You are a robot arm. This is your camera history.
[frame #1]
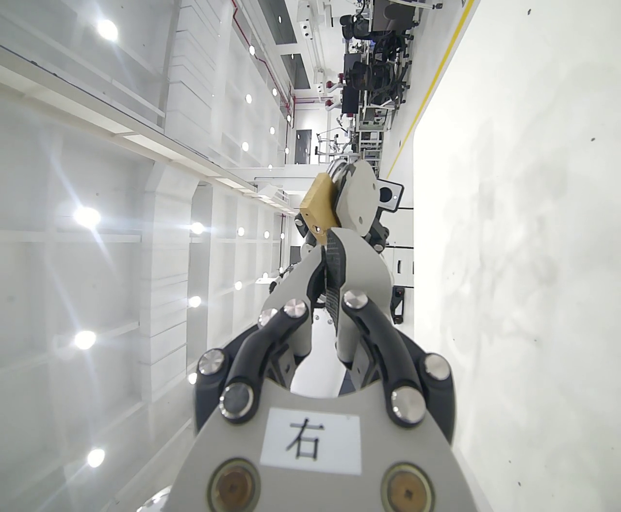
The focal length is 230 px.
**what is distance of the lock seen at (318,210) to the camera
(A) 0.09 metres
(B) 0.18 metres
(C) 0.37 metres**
(B) 0.18 metres

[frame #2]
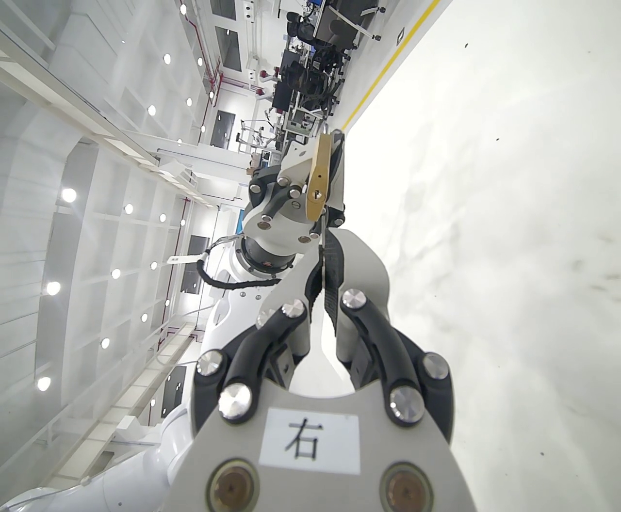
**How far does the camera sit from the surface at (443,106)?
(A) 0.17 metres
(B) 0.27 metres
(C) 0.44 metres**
(B) 0.27 metres

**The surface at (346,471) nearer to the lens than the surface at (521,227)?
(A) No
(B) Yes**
(B) Yes

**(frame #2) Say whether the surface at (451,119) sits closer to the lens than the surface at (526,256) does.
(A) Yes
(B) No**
(B) No

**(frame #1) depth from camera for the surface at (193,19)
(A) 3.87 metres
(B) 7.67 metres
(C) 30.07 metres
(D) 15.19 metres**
(A) 3.87 metres

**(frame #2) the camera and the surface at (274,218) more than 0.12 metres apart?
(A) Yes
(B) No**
(A) Yes

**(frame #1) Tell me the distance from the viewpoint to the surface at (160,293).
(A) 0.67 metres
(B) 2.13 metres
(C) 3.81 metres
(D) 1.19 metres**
(C) 3.81 metres

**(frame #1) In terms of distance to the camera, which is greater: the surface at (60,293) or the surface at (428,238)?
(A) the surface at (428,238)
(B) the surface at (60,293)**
(B) the surface at (60,293)

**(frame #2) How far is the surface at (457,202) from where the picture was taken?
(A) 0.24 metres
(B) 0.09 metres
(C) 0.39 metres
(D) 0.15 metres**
(A) 0.24 metres

